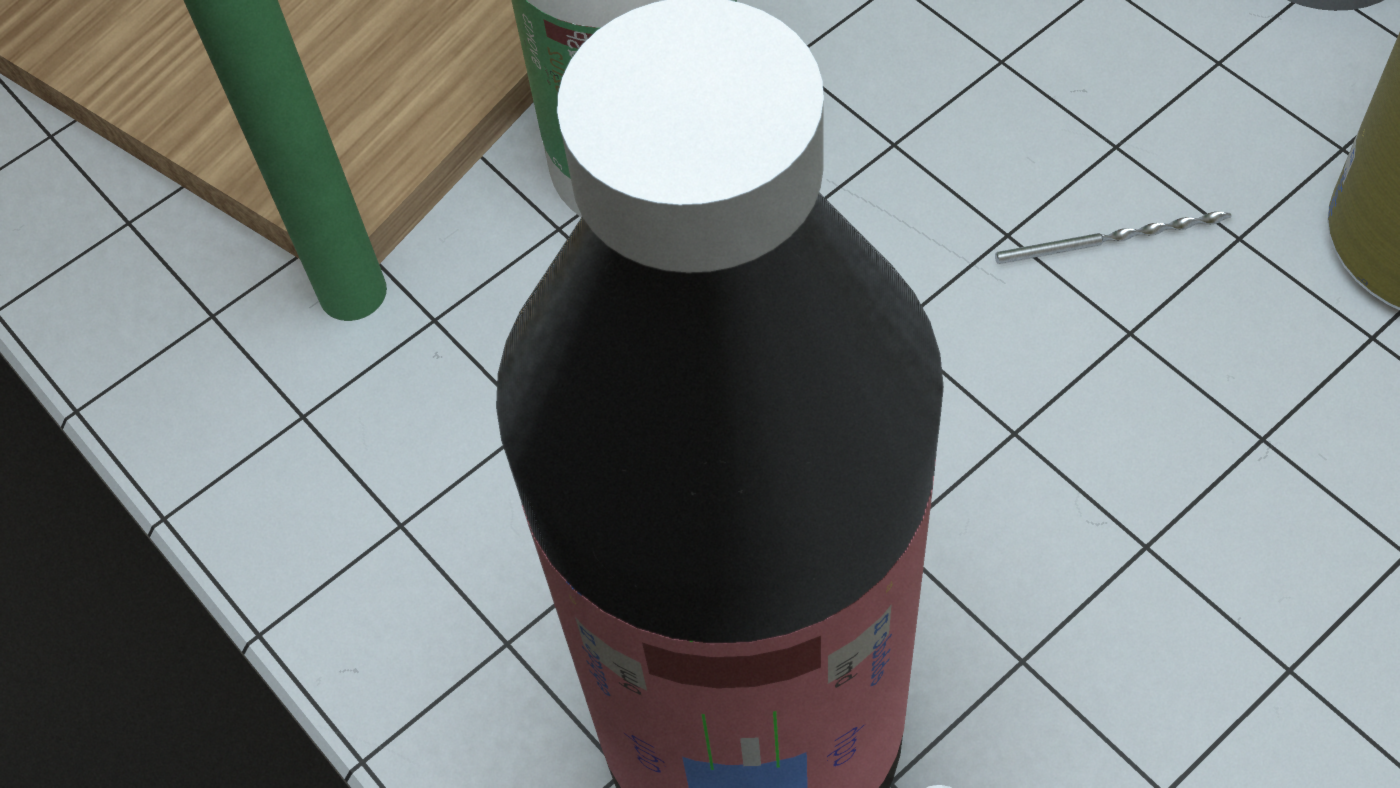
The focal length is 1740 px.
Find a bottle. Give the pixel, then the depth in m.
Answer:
(722, 419), 0.218 m

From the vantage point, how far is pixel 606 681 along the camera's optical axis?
285mm

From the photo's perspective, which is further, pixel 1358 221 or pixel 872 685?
pixel 1358 221

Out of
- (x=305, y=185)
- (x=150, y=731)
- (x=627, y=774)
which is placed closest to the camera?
(x=627, y=774)

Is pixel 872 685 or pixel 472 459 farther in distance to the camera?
pixel 472 459

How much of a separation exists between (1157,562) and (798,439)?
18.8 centimetres

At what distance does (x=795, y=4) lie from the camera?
0.47 metres

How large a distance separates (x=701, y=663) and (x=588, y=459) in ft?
0.15

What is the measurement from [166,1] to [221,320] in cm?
10.1

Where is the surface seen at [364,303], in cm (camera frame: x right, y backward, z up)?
(-8.2, -42.7, 2.2)

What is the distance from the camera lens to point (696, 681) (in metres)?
0.27

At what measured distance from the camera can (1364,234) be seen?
0.40 meters

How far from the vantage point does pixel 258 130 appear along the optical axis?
0.37 metres

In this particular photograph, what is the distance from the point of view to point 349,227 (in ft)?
1.33

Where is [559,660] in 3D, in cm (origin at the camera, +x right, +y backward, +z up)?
(-3.1, -38.2, -5.8)

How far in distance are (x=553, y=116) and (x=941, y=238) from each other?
0.10 meters

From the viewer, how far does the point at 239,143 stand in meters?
0.45

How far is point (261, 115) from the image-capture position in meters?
0.36
